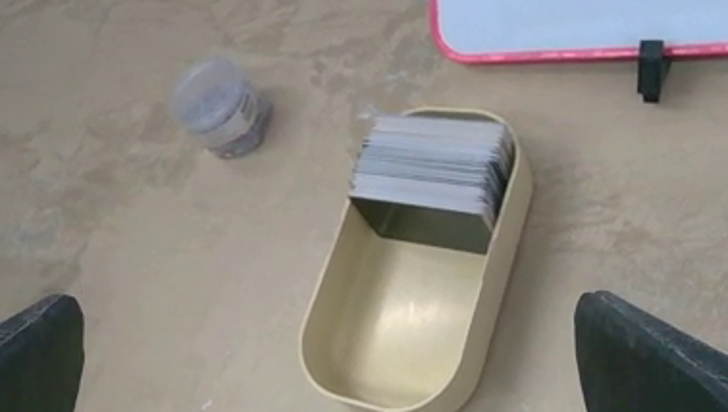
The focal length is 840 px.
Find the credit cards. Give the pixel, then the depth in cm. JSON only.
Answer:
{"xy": [434, 162], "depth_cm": 48.0}

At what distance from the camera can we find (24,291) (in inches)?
25.96

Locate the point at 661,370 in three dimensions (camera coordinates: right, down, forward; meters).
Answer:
(0.039, 0.022, 0.111)

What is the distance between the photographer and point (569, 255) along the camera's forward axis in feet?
1.592

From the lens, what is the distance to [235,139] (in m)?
0.609

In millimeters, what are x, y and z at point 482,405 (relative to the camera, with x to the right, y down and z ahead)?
(66, 111, 466)

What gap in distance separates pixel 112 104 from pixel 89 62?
0.070m

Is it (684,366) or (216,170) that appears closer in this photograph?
(684,366)

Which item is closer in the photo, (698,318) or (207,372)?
(698,318)

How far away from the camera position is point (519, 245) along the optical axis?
1.610ft

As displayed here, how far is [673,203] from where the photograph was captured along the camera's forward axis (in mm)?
474

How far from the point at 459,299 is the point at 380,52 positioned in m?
0.212

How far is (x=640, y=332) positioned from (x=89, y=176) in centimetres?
63.1

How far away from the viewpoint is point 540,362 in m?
0.463

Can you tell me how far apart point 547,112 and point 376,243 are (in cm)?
13.6

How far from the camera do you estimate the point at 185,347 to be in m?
0.568

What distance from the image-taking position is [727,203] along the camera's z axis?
46.2 centimetres

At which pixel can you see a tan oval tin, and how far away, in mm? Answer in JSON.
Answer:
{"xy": [336, 349], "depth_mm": 508}

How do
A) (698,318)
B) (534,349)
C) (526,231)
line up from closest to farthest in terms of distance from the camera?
(698,318), (534,349), (526,231)
